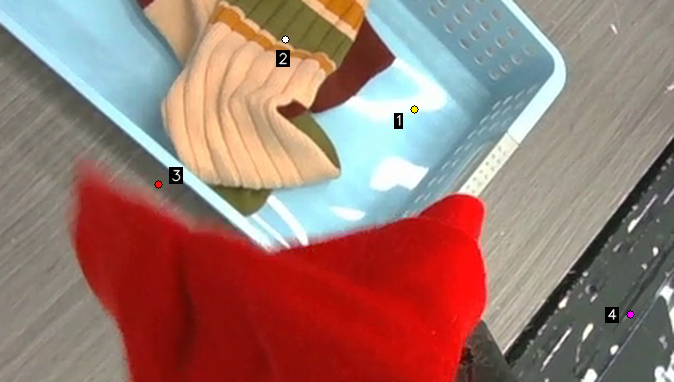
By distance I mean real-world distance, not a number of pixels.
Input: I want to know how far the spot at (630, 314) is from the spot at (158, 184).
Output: 0.347 m.
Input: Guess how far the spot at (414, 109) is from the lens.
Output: 0.477 m.
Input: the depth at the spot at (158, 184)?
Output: 0.438 m.
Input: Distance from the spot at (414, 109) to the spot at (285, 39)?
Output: 0.101 m.
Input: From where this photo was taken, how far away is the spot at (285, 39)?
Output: 0.433 m.
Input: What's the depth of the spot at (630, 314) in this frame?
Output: 0.494 m.
